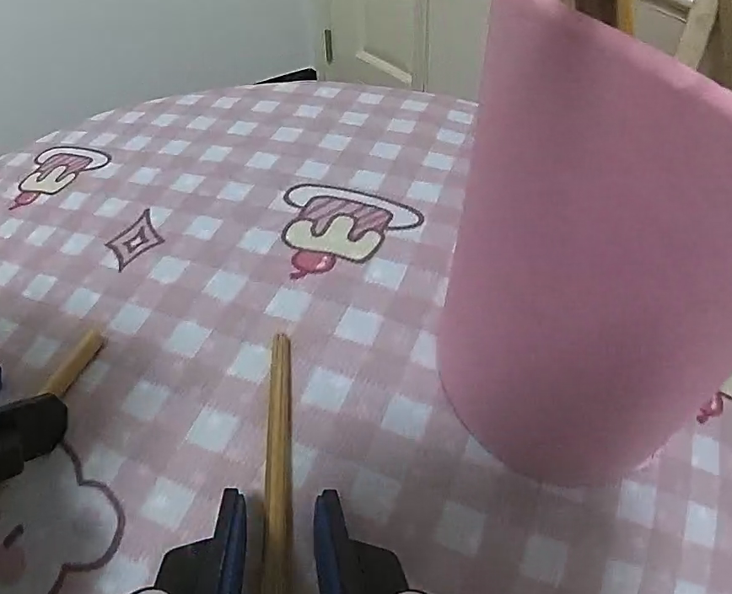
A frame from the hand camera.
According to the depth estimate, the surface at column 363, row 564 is 3.4 inches from the camera.
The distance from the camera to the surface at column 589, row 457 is 4.6 inches.
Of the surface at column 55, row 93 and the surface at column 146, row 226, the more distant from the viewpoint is the surface at column 55, row 93.
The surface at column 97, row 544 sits 4.3 inches from the camera.
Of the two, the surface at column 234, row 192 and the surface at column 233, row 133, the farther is the surface at column 233, row 133.
